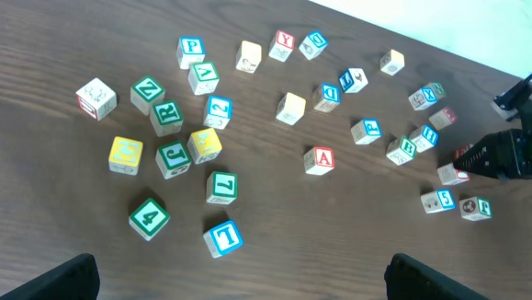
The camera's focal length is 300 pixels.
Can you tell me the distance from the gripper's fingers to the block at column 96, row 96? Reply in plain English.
The block at column 96, row 96 sits 309 millimetres from the gripper's fingertips.
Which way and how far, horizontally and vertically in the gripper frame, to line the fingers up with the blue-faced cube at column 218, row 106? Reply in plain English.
The alignment correction needed for the blue-faced cube at column 218, row 106 in gripper coordinates is 28 millimetres left and 27 millimetres down.
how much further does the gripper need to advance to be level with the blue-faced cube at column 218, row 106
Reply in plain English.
The forward distance from the fingertips along the tool axis to the blue-faced cube at column 218, row 106 is 306 millimetres.
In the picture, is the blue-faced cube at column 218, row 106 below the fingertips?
No.
